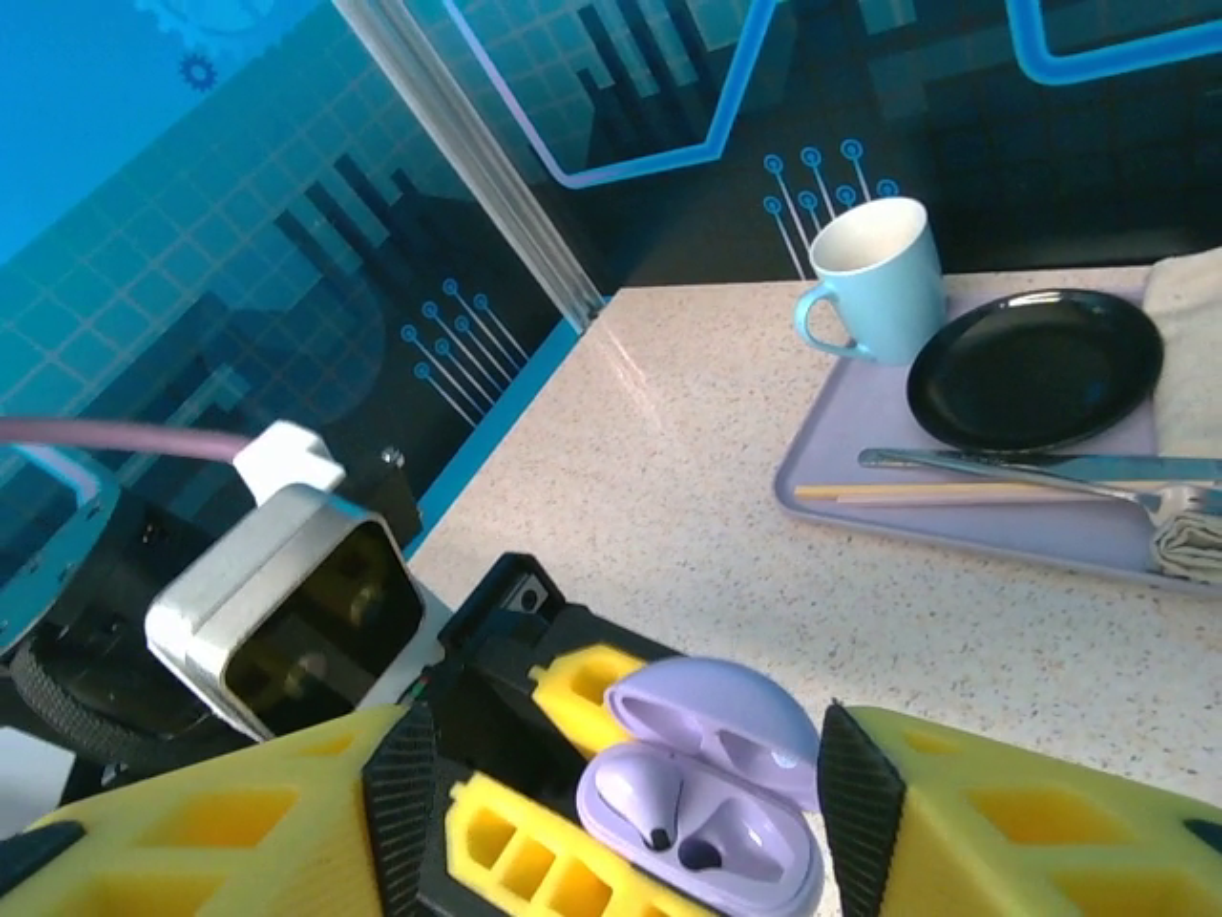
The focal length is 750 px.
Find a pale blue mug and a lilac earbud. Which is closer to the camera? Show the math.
Pale blue mug: at (881, 291), depth ≈ 51.7 cm
Lilac earbud: at (638, 784), depth ≈ 14.1 cm
Compare the depths: 14.1 < 51.7
Closer: lilac earbud
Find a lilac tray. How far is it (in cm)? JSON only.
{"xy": [860, 411], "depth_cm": 56.5}
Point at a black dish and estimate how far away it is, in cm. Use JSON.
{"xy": [1037, 371], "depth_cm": 49.3}
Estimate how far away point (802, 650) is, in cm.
46.6
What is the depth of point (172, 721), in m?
0.205
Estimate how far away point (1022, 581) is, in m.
0.422
